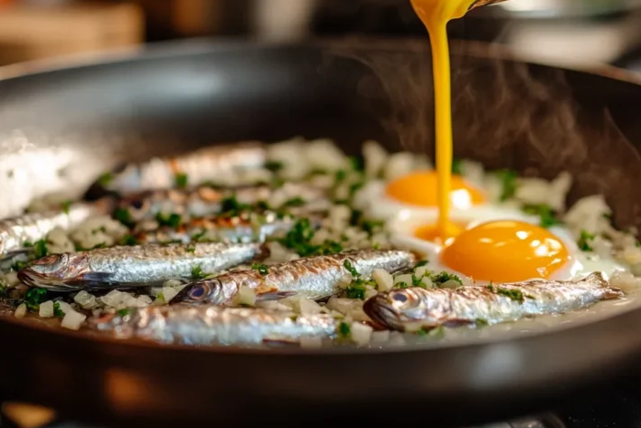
**Question:** whether the surface at (419,102) is farther from the viewer than the egg yolk @ (506,252)
**Answer:** Yes

**Question:** Which is farther from the spot the photo was taken from, the fried egg @ (477,233) or the surface at (344,377)? Answer in a sentence.
**Answer:** Comparing the surface at (344,377) and the fried egg @ (477,233), the more distant object is the fried egg @ (477,233).

**Question:** What's the as-the-crow-flies distance from the fried egg @ (477,233) to the egg yolk @ (506,252)? Answer in a sentence.
**Answer:** Measured in 3D, the distance from the fried egg @ (477,233) to the egg yolk @ (506,252) is 13 mm.

**Question:** distance from camera to the surface at (238,80)? Answer in a sentence.
**Answer:** The camera is separated from the surface at (238,80) by 565 mm.

**Question:** Is the surface at (312,52) at less than 1100 mm from the camera?
**Answer:** Yes

**Question:** Not the pixel distance, the real one: how far is the surface at (344,377) from the surface at (238,80)? Answer in a sentence.
**Answer:** A string stretched from the surface at (344,377) to the surface at (238,80) would measure 256 mm.

**Question:** how far is the surface at (419,102) from the surface at (312,52) in real life
Answer in a sentence.
**Answer:** The estimated distance from the surface at (419,102) to the surface at (312,52) is 47 mm.

